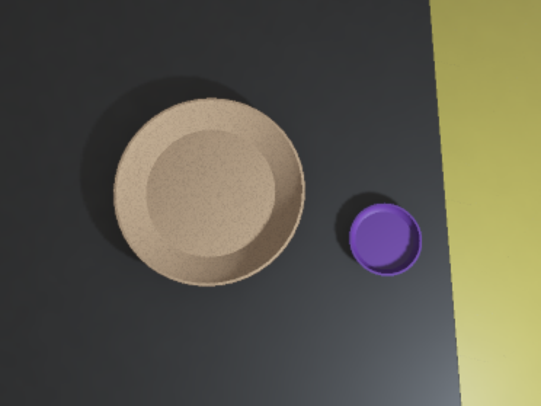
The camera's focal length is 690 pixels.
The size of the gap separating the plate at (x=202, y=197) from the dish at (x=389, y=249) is 0.07m.
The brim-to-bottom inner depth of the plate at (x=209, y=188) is 0.02m.
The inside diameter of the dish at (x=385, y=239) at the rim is 0.09m.
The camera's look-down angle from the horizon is 79 deg.
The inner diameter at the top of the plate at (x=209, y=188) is 0.26m.
